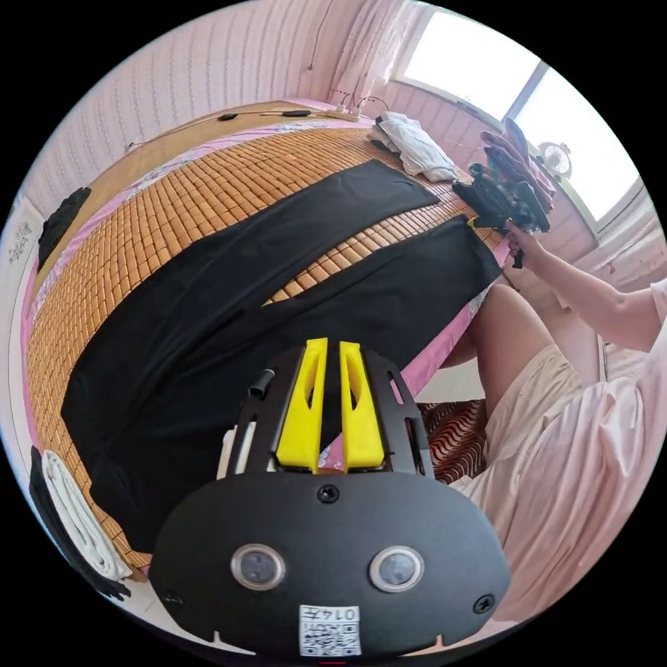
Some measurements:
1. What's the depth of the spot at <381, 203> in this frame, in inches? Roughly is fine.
Maybe 16 in.
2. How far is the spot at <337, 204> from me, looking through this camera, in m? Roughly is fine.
Somewhere near 0.38 m.
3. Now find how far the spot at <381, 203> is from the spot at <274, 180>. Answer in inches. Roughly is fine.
Around 11 in, point to point.
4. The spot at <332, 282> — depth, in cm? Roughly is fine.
The camera is 30 cm from the spot at <332, 282>.
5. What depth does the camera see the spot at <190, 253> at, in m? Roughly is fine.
Around 0.28 m.
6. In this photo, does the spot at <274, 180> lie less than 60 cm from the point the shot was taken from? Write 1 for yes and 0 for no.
1
